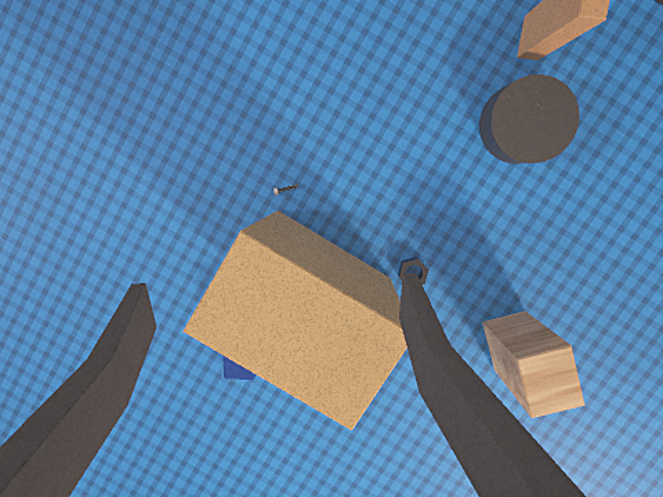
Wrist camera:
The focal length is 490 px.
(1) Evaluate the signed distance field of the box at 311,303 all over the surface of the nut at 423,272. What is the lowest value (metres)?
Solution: 0.006 m
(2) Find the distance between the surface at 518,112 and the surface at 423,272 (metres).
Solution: 0.124 m
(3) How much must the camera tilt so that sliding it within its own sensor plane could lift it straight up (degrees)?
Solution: 81 degrees
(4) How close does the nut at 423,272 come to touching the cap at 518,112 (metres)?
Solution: 0.090 m
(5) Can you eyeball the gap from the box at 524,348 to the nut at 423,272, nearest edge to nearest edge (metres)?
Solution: 0.055 m
